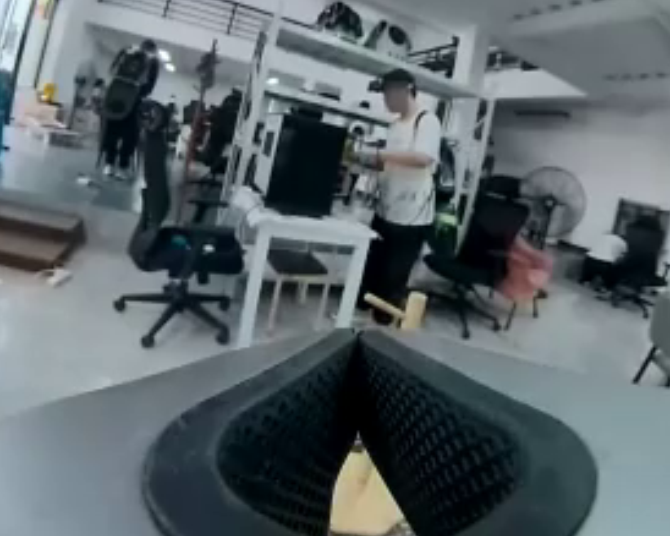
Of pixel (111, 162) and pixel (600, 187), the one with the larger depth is pixel (600, 187).
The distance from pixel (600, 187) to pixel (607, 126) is 0.93 meters.
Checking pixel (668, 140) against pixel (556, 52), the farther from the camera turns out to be pixel (668, 140).
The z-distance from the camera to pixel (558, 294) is 3.87 meters.
